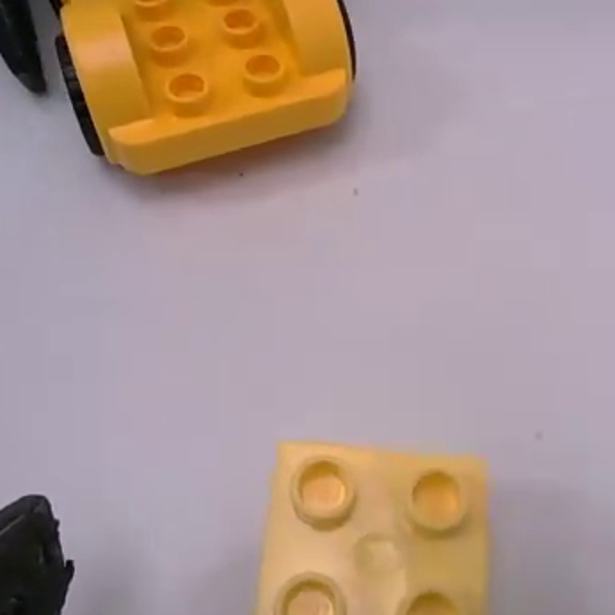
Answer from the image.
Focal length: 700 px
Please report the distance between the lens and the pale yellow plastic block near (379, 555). 97 millimeters
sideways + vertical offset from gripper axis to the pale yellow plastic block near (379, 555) right by 2 millimeters, down by 5 millimeters
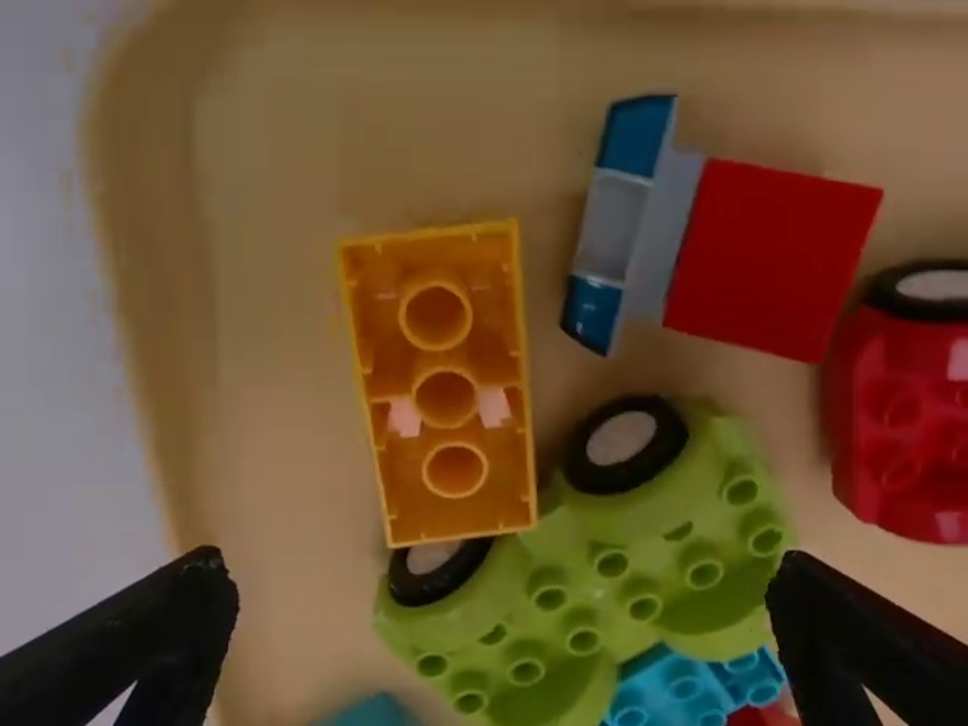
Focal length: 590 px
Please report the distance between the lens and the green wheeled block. 140 millimeters
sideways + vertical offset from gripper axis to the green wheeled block right by 22 millimeters, down by 38 millimeters
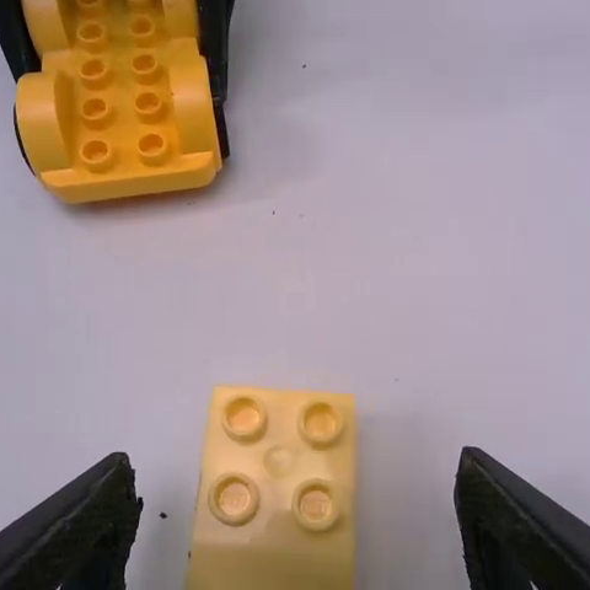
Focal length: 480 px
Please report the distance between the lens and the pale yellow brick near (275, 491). 97 millimeters
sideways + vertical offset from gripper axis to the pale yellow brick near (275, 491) left by 4 millimeters, down by 4 millimeters
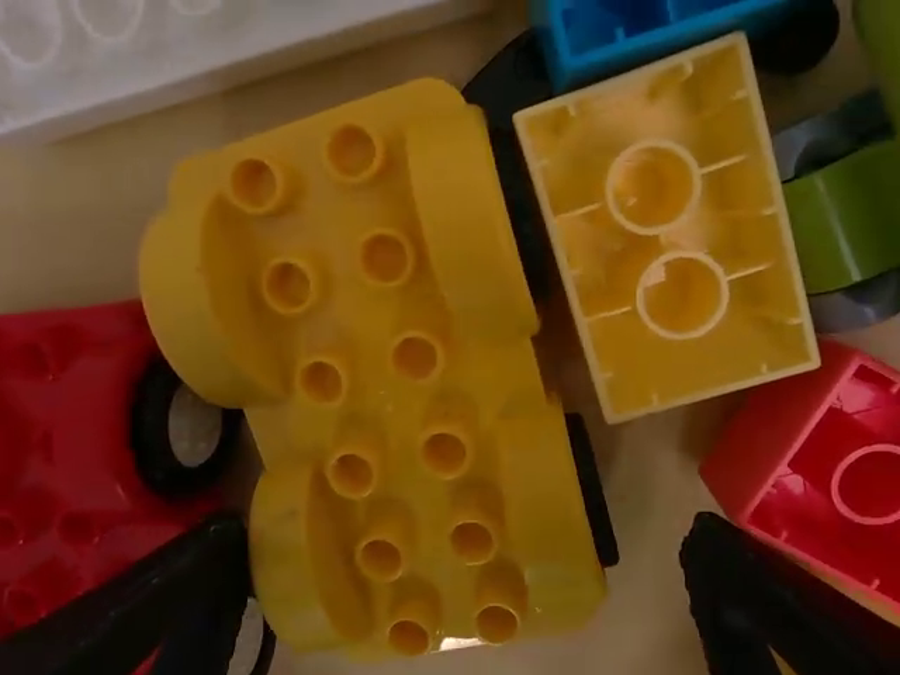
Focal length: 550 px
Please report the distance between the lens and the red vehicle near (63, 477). 93 millimeters
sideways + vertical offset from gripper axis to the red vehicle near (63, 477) left by 69 millimeters, up by 11 millimeters
